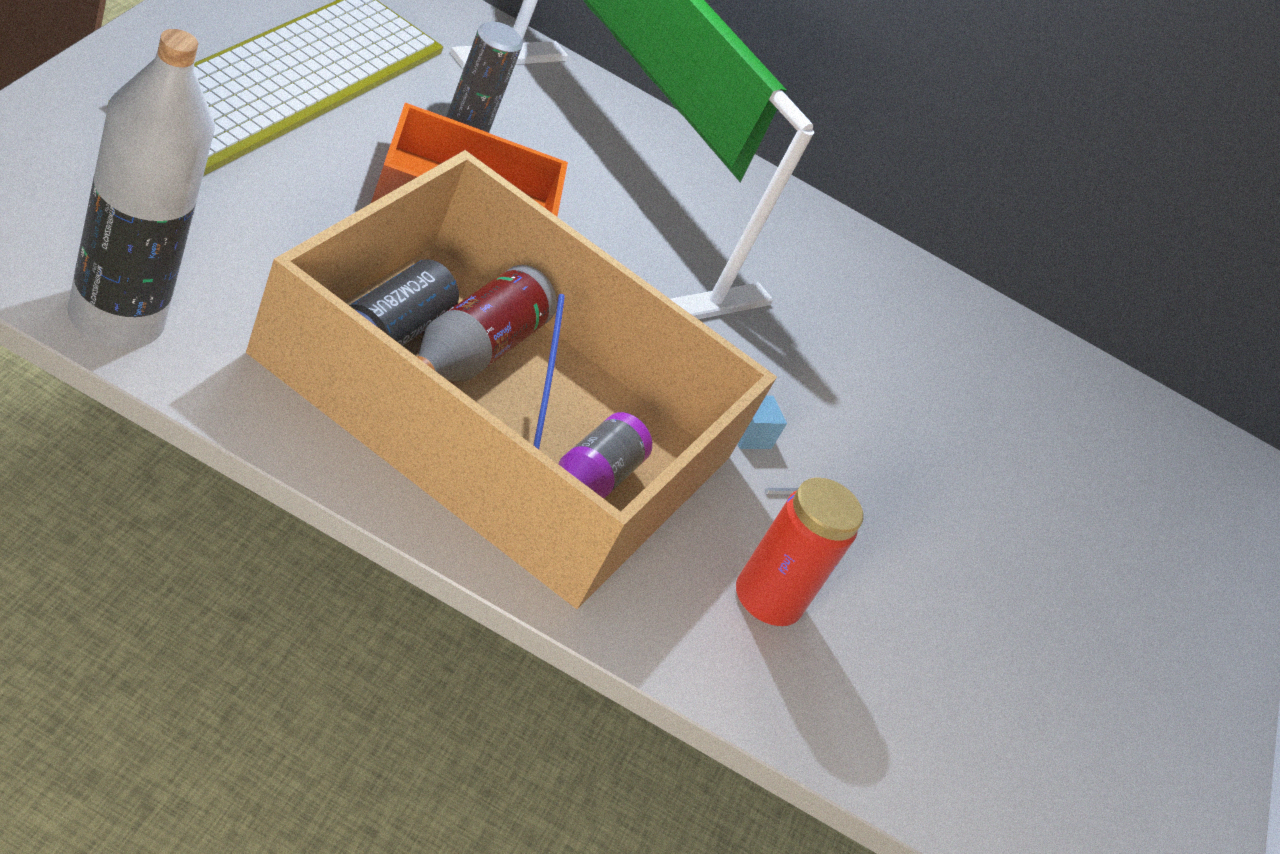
Q: Could you estimate how far the keyboard at <304, 72> is from the camera?
A: 194 centimetres
Q: In this picture, how far from the camera is the bottle at <609, 453>?
A: 162 centimetres
Q: Can you estimate how far pixel <102, 751> is from pixel <478, 123>?
A: 96 centimetres
Q: What's the distance to the jar at <799, 551> from the camera position?
A: 156 centimetres
Q: For this image, determine the depth of pixel <561, 621>.
A: 154 centimetres
Q: Is pixel <1172, 783> nearer the camera than pixel <210, 131>, or is it the reverse?
A: Pixel <210, 131>
Q: Which of pixel <198, 659> and pixel <478, 123> is at the greater distance from the camera?
A: Pixel <198, 659>
